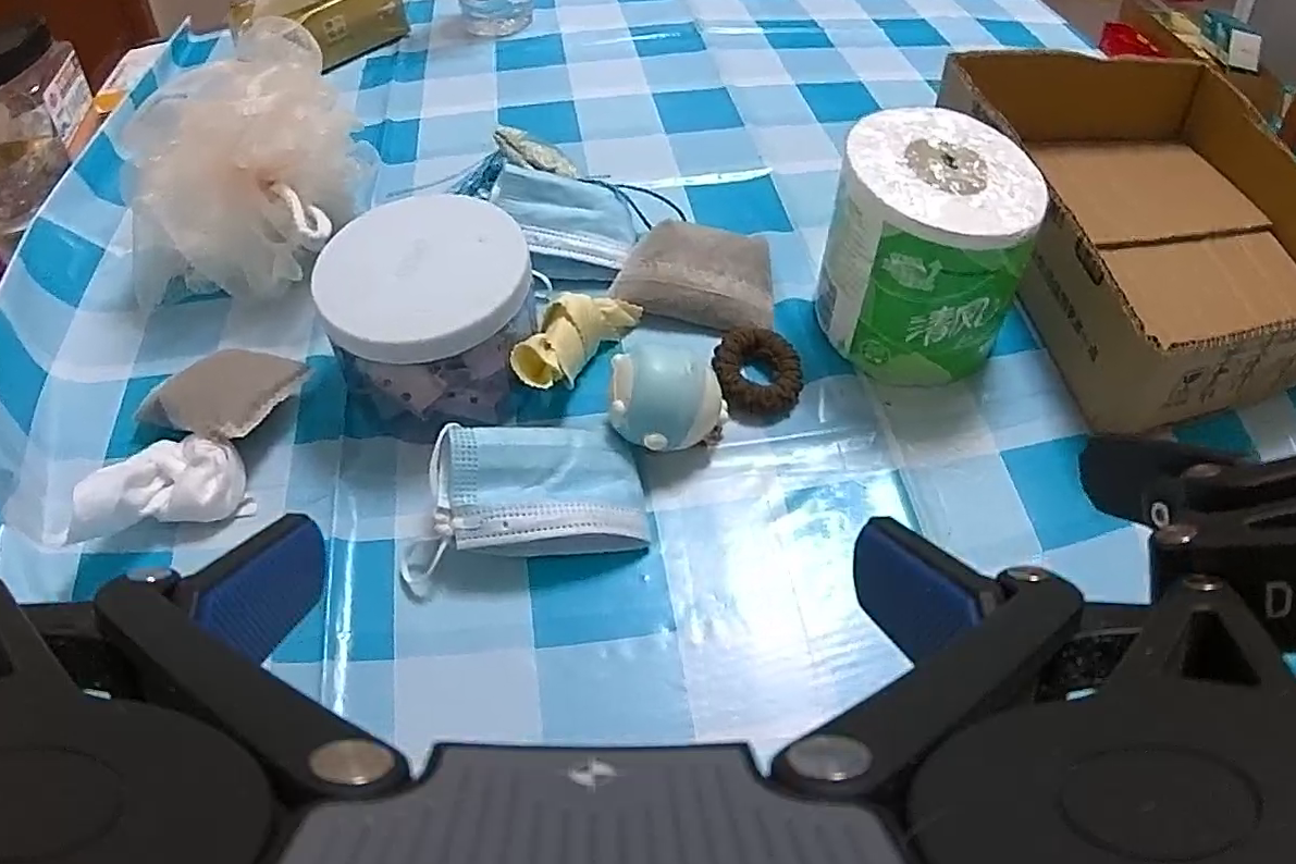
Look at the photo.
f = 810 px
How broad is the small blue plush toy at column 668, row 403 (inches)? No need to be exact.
2 in, roughly.
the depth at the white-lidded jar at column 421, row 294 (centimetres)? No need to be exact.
Its depth is about 34 cm.
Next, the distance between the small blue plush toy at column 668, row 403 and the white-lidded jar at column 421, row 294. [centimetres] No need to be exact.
Close to 11 cm.
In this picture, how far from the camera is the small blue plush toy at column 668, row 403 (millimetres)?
The depth is 334 mm.
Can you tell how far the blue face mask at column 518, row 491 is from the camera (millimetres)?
I'd say 319 mm.
